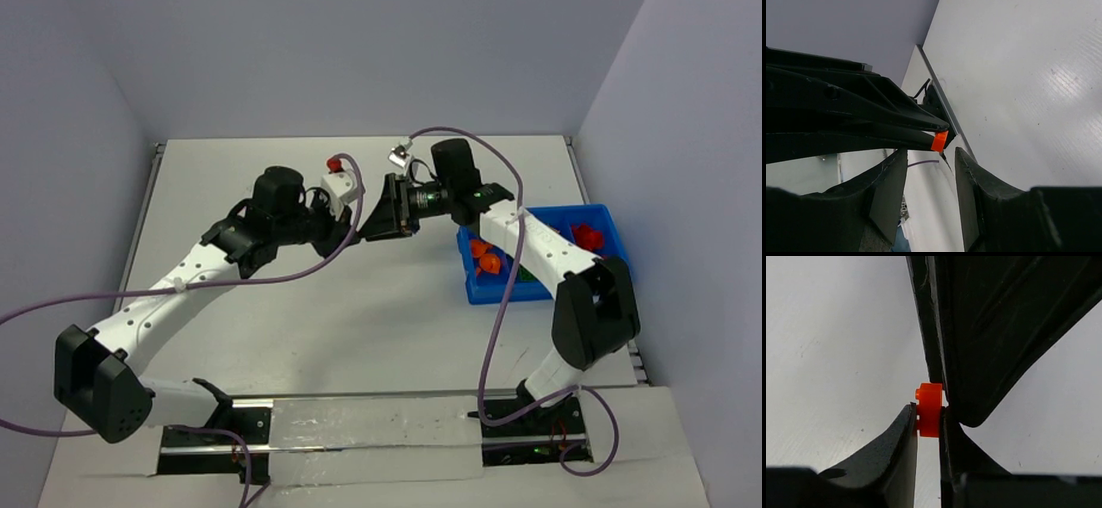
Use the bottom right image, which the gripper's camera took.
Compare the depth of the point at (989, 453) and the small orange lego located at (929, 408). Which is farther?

point at (989, 453)

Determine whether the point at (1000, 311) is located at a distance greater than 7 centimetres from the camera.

yes

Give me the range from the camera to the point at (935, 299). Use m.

0.108

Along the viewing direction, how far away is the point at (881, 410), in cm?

36.7

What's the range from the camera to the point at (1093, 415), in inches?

14.9

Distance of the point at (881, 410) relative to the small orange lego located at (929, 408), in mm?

231

